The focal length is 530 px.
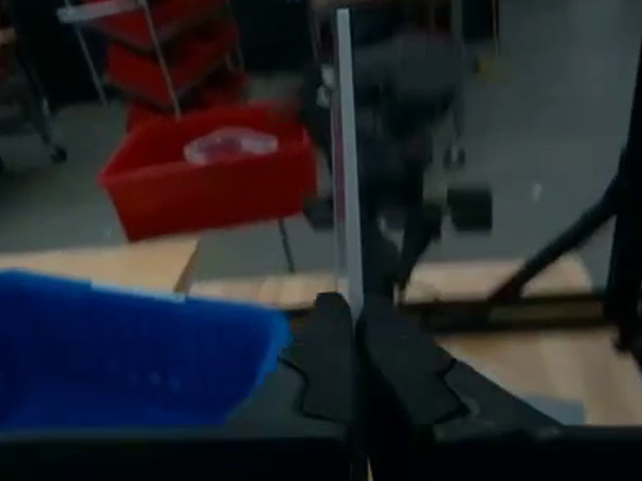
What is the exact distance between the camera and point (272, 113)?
155.5cm

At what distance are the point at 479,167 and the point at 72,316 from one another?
243.1 centimetres

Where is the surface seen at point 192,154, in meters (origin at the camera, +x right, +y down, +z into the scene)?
(-0.365, -0.245, 1.491)

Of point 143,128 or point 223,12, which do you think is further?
point 223,12

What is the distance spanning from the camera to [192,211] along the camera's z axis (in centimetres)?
135.0

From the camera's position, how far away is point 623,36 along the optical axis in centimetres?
421.0

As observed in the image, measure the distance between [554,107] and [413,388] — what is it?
11.834 feet

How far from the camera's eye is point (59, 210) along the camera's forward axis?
314.6cm

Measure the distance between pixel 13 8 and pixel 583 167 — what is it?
14.748ft

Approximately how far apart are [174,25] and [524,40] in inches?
123.38

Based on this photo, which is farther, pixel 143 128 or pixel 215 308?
pixel 143 128

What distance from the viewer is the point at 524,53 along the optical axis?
4256 millimetres

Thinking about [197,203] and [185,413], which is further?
[197,203]

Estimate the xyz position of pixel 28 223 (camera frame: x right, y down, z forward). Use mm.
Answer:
(-1721, -102, 3058)

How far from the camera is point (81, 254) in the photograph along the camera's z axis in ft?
4.28

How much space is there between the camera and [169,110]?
9.392 ft

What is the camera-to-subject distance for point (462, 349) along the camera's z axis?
826mm

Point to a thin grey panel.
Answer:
(346,172)
